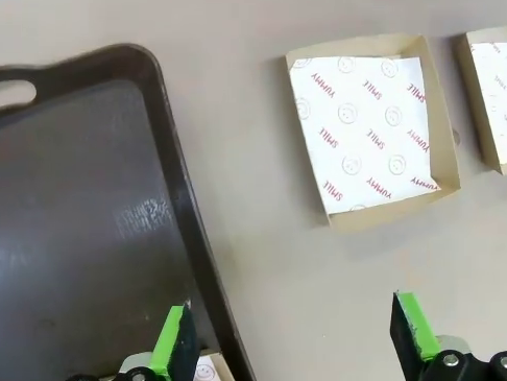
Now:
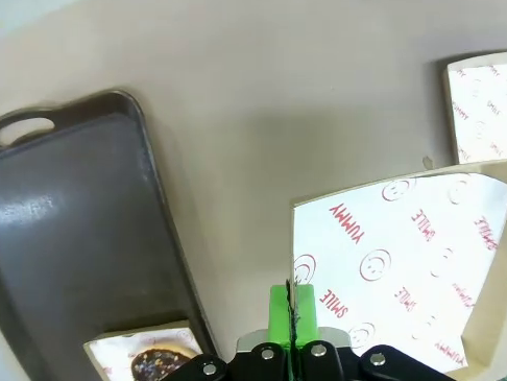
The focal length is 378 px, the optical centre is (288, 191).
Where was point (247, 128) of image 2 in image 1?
[277, 97]
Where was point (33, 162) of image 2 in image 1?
[2, 146]
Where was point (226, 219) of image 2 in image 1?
[255, 208]
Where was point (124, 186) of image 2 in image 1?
[124, 171]
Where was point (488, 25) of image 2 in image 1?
[484, 8]
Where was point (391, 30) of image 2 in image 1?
[407, 6]
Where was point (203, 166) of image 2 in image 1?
[227, 142]
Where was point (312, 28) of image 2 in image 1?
out of view
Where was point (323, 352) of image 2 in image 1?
on the gripper
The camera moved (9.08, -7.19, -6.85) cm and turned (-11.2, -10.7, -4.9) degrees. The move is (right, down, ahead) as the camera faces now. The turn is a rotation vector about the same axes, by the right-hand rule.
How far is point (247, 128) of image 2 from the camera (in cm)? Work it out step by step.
Match in image 1: (277, 97)
Lens distortion: small
Corrected for the turn = (277, 97) rotated by (11.2, 10.7, 4.9) degrees = (362, 14)
Shift in x = 362 - 247 = 115 px
Pixels from centre = 362 - 288 = 74 px
Depth = (focal length × move right - pixels from centre × move ahead) / shift = (378 × 9.08 - 74 × (-6.85)) / 115 = (3432.24 - (-506.9)) / 115 = 3939.14 / 115 = 34.3 cm
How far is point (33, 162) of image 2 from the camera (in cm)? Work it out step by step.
Match in image 1: (2, 146)
Lens distortion: too large to triangulate
Depth ≈ 33.1 cm
